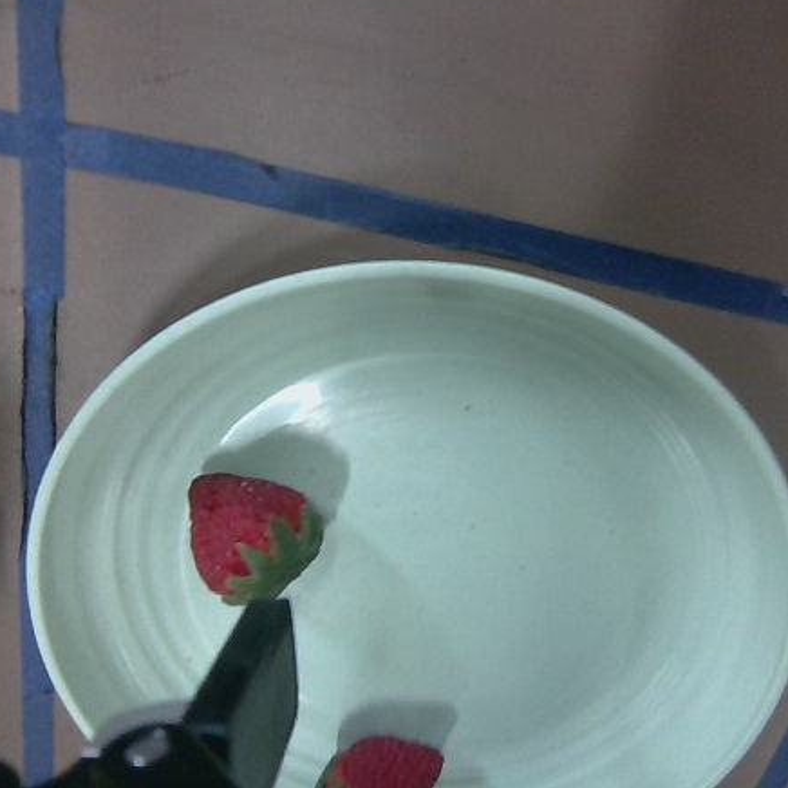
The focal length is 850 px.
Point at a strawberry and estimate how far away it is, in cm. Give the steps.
Location: (257, 530)
Opposite edges: (190, 538), (320, 538)
Size in the image = 320 - 190 = 130 px
Physical size ~ 3.1 cm
Distance from the camera = focal length * physical size / size in the image = 850 * 3.1 / 130 = 20.3 cm
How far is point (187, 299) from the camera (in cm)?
20.5
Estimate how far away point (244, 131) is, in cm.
18.7
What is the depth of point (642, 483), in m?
0.218
